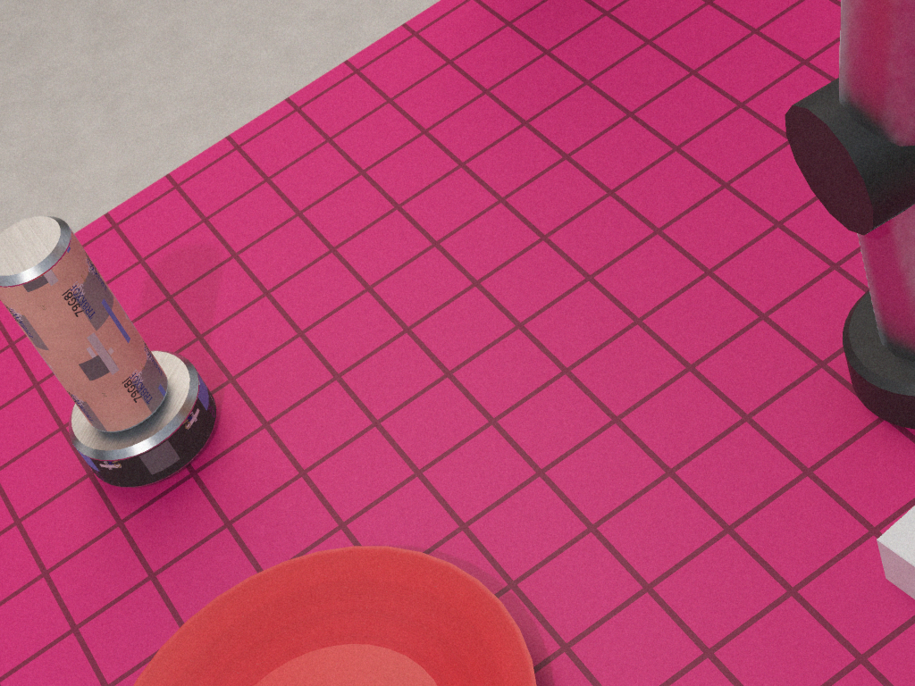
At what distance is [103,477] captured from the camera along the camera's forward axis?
1.035 metres

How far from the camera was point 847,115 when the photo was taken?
2.495 feet

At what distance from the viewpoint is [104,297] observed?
0.968 meters

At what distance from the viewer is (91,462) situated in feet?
3.363

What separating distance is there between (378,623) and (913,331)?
309 millimetres

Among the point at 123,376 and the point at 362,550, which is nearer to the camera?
the point at 362,550

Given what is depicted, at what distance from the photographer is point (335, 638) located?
0.906 m

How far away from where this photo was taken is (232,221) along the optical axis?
3.872 feet

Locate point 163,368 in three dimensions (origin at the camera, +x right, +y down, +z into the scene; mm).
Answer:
(-178, 15, 1046)

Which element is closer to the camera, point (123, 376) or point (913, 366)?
point (913, 366)

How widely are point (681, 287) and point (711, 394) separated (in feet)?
0.284

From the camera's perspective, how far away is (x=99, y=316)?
3.162ft

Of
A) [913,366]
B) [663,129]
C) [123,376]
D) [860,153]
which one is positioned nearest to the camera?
[860,153]

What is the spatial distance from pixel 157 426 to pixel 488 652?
0.877ft

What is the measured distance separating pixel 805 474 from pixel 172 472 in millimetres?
374

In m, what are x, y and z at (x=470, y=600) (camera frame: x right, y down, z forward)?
(0.007, 0.130, 0.877)

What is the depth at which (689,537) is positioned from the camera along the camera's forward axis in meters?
0.885
